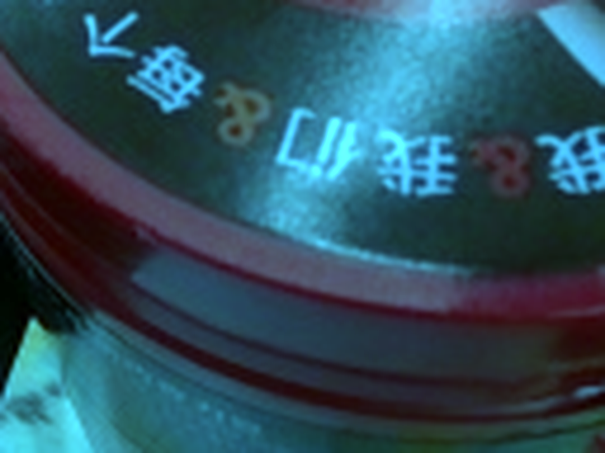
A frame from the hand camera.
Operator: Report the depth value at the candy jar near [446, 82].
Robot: I'd estimate 5.8 centimetres.
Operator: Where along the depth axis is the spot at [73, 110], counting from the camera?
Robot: Roughly 5.6 centimetres from the viewpoint.
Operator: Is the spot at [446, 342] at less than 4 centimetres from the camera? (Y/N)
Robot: N
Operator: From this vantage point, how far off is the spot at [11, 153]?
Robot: It's roughly 5.9 centimetres from the lens.
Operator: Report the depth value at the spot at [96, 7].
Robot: The spot at [96, 7] sits about 5.9 centimetres away.
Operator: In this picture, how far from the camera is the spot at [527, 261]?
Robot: I'd say 5.4 centimetres.
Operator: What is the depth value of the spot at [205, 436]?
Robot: Maybe 7.0 centimetres.
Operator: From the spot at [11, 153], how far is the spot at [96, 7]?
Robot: About 1.0 centimetres.
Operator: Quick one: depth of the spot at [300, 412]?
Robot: 6.2 centimetres.
